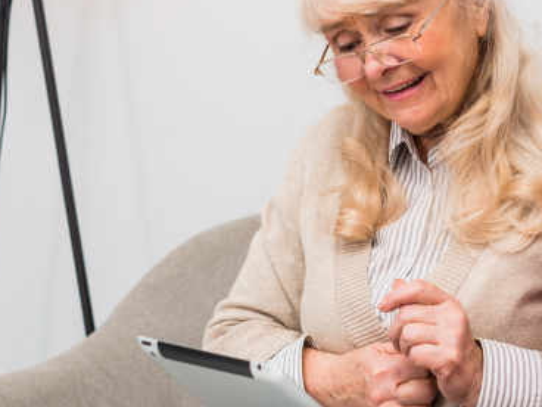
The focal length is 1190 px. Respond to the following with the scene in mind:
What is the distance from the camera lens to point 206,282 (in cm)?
203

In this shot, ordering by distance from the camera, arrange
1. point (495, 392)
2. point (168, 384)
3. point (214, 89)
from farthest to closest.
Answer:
point (214, 89), point (168, 384), point (495, 392)

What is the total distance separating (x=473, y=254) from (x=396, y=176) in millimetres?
189

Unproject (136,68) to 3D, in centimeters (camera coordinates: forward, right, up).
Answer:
(249, -28, 28)

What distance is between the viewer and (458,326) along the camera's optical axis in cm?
127

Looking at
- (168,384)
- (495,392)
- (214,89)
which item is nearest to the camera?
(495,392)

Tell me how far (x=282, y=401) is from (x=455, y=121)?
558mm

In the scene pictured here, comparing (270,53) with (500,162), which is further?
(270,53)

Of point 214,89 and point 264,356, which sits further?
point 214,89

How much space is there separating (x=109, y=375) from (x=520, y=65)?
867 millimetres

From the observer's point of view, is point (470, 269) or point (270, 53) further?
point (270, 53)

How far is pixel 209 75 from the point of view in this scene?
2.40 m

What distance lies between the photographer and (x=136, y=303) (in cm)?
204

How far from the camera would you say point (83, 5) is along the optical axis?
2.54 metres

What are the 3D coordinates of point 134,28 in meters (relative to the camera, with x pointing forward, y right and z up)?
(2.48, -0.28, 0.36)

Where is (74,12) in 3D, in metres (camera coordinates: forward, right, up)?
(2.56, -0.42, 0.41)

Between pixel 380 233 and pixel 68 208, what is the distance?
998 mm

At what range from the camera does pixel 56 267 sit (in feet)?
8.66

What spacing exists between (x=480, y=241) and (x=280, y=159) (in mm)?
963

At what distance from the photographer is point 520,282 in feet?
4.54

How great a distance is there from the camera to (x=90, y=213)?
2576 mm

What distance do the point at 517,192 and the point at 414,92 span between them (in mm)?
183

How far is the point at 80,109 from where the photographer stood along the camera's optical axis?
8.44ft
